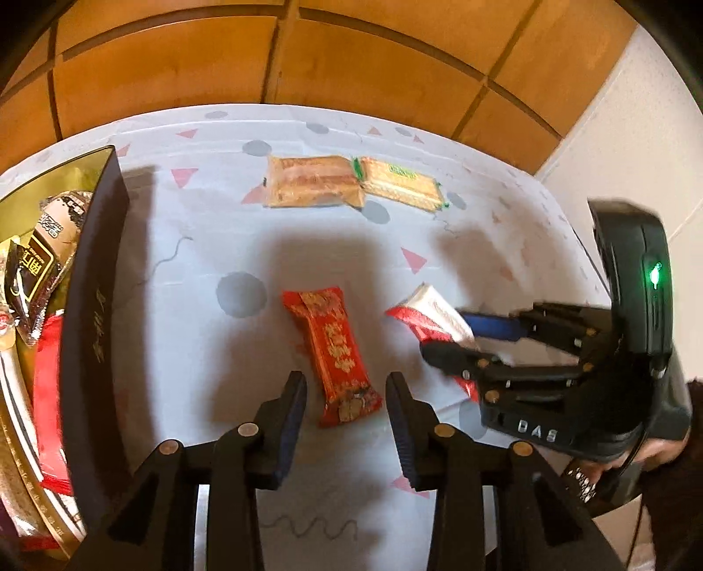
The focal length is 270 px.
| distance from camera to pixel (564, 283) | 318 millimetres. |
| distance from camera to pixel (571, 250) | 409 millimetres. |
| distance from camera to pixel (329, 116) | 318 millimetres. |
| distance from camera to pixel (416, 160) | 323 millimetres. |
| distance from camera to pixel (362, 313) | 175 millimetres. |
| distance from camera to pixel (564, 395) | 88 millimetres. |
